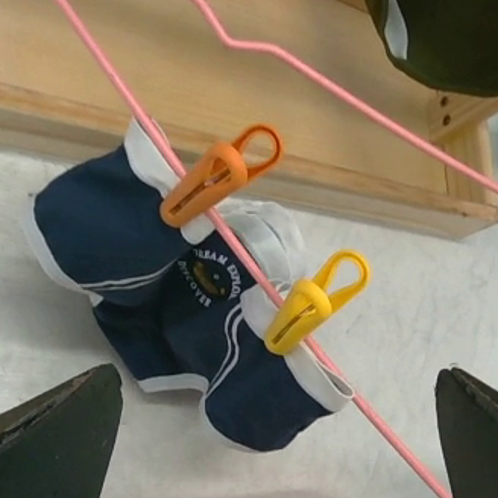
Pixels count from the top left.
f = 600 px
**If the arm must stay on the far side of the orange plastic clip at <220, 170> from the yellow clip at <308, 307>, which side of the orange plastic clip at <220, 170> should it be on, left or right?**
Left

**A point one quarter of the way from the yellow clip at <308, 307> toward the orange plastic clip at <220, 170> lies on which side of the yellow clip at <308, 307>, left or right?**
Left

